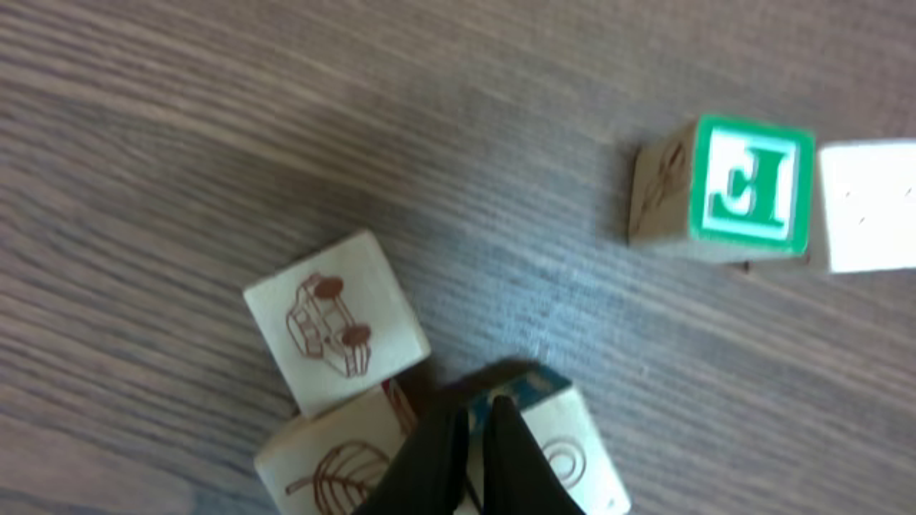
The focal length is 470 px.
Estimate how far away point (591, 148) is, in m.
0.140
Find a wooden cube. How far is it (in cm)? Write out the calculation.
Position in the image: (335, 319)
Edges: (305, 258), (369, 386)
Size in the image = √((369 − 305)² + (386 − 258)²) = 143 px
Actual size ≈ 3.1 cm
Depth = focal length × actual size / size in the image = 470 × 3.1 / 143 = 10.2 cm
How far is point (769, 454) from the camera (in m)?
0.138
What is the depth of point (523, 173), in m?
0.137
